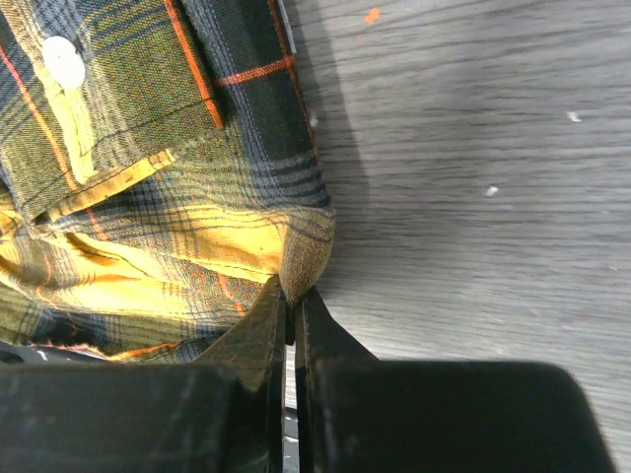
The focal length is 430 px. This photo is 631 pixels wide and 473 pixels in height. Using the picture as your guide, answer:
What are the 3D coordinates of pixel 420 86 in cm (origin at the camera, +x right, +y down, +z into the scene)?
(2.5, -3.6, 10.2)

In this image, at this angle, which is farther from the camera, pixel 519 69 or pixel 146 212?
pixel 146 212

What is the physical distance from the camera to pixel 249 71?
0.342 ft

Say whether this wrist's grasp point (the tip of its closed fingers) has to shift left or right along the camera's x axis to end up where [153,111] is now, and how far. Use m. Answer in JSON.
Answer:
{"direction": "left", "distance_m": 0.034}

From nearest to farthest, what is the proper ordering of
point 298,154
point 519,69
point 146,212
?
point 519,69
point 298,154
point 146,212

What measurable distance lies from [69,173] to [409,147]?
0.340 feet

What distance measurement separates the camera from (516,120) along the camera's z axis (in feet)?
0.321

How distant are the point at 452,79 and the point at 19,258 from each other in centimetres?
21.2

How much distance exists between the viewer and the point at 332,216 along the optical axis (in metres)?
0.125

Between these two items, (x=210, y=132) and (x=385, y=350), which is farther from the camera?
(x=385, y=350)

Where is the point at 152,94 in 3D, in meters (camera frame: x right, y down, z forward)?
(-0.042, -0.036, 0.107)

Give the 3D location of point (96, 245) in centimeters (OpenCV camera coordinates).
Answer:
(-8.9, 0.4, 16.9)

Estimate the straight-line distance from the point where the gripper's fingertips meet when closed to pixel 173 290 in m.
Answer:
0.052

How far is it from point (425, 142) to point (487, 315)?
0.056m

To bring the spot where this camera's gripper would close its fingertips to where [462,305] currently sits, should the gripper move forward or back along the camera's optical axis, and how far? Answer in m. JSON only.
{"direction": "back", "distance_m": 0.020}

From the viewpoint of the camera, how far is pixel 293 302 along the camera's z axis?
0.406 ft

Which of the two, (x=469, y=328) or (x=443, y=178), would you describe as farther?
(x=469, y=328)

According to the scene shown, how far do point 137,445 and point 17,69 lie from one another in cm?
13.6

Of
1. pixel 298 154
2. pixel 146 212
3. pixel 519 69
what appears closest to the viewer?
pixel 519 69

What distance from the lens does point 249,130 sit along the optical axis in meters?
0.111

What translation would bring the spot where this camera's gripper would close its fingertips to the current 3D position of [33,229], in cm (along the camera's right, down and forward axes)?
(-10.4, -2.3, 1.6)

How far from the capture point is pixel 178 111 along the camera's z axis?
10.9cm

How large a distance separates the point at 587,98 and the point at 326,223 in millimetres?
68

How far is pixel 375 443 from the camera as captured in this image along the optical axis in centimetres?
3.1

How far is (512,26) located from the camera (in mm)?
89

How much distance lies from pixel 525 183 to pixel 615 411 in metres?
0.078

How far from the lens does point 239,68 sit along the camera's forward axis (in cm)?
10.4
